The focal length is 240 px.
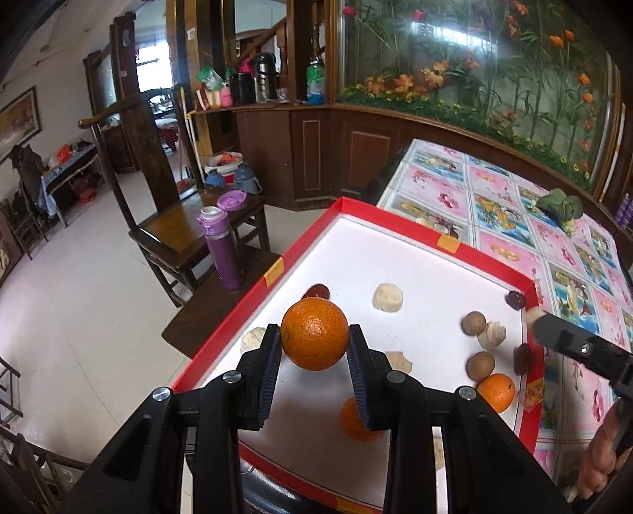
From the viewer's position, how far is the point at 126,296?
45.02 inches

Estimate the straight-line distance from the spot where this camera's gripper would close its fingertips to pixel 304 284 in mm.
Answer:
93

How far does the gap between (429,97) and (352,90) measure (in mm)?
451

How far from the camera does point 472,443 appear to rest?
0.137 ft

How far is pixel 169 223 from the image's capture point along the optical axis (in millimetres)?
783

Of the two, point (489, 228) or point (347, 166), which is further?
point (347, 166)

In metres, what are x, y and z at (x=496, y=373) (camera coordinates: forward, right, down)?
(0.137, 0.143, 0.083)

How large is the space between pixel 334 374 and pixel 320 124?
1.45 meters

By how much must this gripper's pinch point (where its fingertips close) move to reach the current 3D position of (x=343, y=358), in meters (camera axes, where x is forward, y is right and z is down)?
(0.041, 0.023, 0.033)

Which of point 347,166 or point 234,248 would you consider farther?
point 347,166

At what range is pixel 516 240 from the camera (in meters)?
0.30

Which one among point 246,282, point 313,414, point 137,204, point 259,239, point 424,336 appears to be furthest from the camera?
point 137,204

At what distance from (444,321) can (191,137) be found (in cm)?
206.7

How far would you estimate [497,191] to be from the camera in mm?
420

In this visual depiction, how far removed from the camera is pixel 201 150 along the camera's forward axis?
1.73 m

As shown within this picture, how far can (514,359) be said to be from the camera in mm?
162

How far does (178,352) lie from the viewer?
0.93m

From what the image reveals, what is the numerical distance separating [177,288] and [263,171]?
962 millimetres

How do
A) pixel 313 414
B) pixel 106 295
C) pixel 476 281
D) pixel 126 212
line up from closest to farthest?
pixel 313 414 < pixel 476 281 < pixel 126 212 < pixel 106 295

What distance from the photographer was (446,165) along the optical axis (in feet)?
1.59

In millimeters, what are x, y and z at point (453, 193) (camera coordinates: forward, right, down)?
(389, 262, -140)

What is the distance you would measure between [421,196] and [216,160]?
171.8cm

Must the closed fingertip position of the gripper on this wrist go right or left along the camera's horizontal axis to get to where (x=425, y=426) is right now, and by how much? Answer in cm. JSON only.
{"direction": "right", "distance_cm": 3.1}

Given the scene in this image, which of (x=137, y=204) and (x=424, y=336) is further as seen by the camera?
(x=137, y=204)

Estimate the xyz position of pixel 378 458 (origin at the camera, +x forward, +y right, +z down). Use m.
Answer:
(0.121, 0.043, 0.127)

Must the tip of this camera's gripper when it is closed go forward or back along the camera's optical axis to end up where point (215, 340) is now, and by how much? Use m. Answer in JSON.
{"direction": "forward", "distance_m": 0.024}

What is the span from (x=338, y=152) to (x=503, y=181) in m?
1.14
